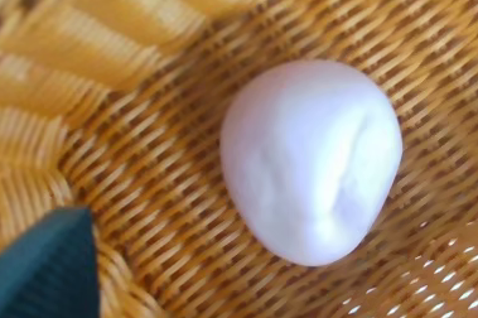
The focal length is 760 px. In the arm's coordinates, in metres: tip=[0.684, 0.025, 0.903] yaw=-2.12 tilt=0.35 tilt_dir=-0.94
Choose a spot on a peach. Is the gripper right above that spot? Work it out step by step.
Peach: pixel (312, 160)
Going straight down, the gripper lands at: (250, 136)
Error right in the picture ≈ 0.018 m
Error up in the picture ≈ -0.007 m
Picture right, in the arm's axes = (cos(yaw), sin(yaw)) = (cos(-2.12), sin(-2.12)) = (-0.522, -0.853)
Picture up, in the arm's axes = (-sin(yaw), cos(yaw)) = (0.853, -0.522)
Move = error right · picture right + error up · picture up = 0.018 · (-0.522, -0.853) + (-0.007) · (0.853, -0.522) = (-0.015, -0.012) m
Target = tip + move = (0.684, 0.025) + (-0.015, -0.012) = (0.669, 0.013) m
Distance to move = √((-0.015)² + (-0.012)²) = 0.019 m
Lined up (within 0.02 m)? 0.019 < 0.02, so yes
